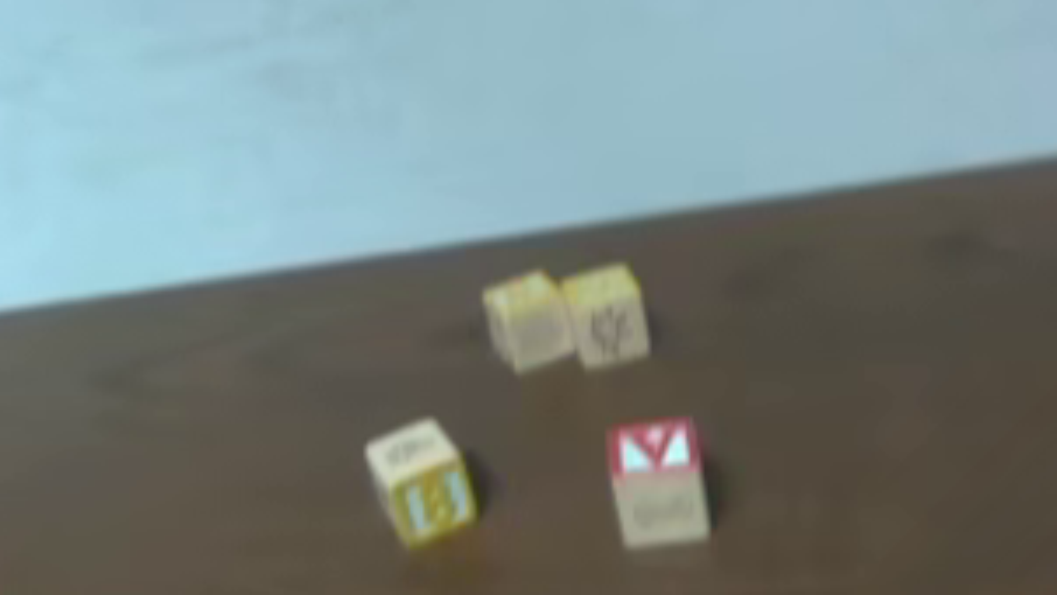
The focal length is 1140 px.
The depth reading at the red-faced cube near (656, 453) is 37.9 centimeters.
